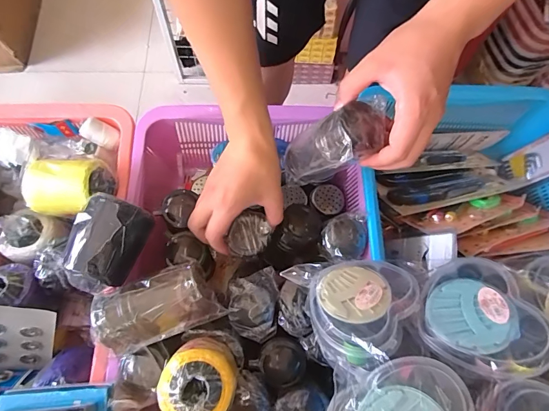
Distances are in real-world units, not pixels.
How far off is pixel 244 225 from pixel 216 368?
6.88 inches

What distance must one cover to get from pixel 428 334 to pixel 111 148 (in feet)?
1.47

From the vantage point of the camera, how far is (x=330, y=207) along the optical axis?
51.7cm

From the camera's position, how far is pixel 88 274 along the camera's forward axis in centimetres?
36.8

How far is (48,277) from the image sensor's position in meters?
0.41

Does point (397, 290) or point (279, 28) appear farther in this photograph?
point (279, 28)

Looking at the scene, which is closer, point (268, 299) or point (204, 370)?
point (204, 370)

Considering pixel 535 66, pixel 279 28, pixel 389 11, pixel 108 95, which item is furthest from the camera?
pixel 108 95

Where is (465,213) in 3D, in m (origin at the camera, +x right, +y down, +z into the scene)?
(0.268, 0.011, 0.522)

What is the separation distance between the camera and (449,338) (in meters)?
0.31

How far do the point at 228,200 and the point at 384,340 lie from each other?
0.677ft

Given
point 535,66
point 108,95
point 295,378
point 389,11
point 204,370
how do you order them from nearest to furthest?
point 204,370, point 295,378, point 389,11, point 535,66, point 108,95

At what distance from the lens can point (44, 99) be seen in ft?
3.82

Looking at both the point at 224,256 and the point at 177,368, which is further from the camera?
the point at 224,256

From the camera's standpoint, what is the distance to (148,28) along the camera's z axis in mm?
1218

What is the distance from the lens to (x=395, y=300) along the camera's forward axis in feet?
1.08

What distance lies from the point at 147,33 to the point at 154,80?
7.52 inches

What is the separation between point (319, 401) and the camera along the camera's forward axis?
0.39 m

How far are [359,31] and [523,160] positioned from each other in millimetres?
322

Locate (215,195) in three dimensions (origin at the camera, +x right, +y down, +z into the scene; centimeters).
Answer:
(-6.7, -1.1, 40.3)

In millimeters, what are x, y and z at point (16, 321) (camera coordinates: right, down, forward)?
(-291, 130, 392)

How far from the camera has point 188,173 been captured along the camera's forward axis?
587mm

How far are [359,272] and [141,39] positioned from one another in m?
1.19
